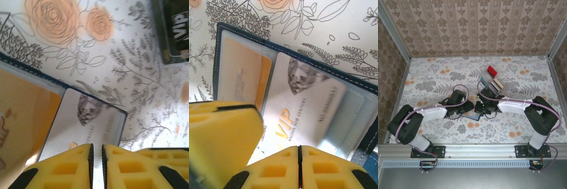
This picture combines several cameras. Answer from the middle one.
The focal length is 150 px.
Weighing the tan-orange credit card at pixel column 242, row 76 against the white-grey VIP credit card at pixel column 308, row 102, the one closer to the hand is the white-grey VIP credit card.
